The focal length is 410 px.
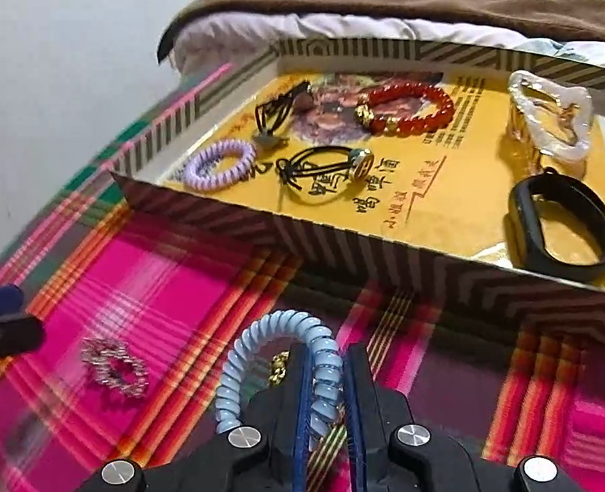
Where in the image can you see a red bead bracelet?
(410, 107)

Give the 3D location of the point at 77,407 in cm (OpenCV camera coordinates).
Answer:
(-11.9, 8.3, 17.9)

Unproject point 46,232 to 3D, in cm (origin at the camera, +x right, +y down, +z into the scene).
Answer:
(-22.0, -1.2, 30.3)

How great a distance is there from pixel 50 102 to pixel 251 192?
4.128 feet

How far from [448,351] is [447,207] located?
0.085m

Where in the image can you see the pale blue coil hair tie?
(261, 340)

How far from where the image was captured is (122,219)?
0.931 ft

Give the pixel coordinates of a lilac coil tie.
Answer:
(219, 163)

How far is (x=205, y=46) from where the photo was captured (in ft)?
2.525

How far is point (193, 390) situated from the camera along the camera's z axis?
17.5 centimetres

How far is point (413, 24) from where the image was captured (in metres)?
0.576

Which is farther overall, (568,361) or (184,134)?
(184,134)

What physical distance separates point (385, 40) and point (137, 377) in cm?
32.7

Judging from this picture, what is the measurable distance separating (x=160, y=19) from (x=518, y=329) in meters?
1.645

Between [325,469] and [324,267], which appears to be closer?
[325,469]

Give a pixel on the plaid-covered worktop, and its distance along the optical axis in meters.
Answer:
(166,273), 0.232 meters

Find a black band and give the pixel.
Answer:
(560,227)

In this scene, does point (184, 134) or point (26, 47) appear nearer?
point (184, 134)

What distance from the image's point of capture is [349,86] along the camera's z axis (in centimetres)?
33.8

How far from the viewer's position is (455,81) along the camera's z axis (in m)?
0.311

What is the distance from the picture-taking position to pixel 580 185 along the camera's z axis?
0.177 meters

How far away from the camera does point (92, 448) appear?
0.529ft

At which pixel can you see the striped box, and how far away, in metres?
[394, 265], 0.174 metres
